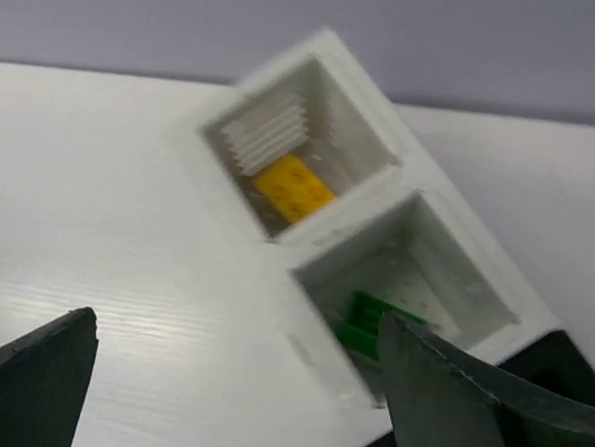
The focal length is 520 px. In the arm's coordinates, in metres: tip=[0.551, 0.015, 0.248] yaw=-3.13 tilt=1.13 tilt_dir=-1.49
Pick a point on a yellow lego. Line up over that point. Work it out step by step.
Yellow lego: pixel (294, 187)
Where the gripper would land: (296, 361)
Offset right in the picture ≈ 0.006 m
Offset up in the picture ≈ 0.105 m
Picture right, in the arm's axes = (cos(yaw), sin(yaw)) = (cos(-3.13), sin(-3.13)) = (-1.000, -0.012)
Picture up, in the arm's axes = (-sin(yaw), cos(yaw)) = (0.012, -1.000)
Move = offset right · picture right + offset up · picture up = 0.006 · (-1.000, -0.012) + 0.105 · (0.012, -1.000) = (-0.005, -0.105) m
New position = tip + move = (0.551, 0.015) + (-0.005, -0.105) = (0.546, -0.090) m
Length of the move = √((-0.005)² + (-0.105)²) = 0.105 m
Lined up before moving (within 0.02 m)? 0.105 ≥ 0.02, so no
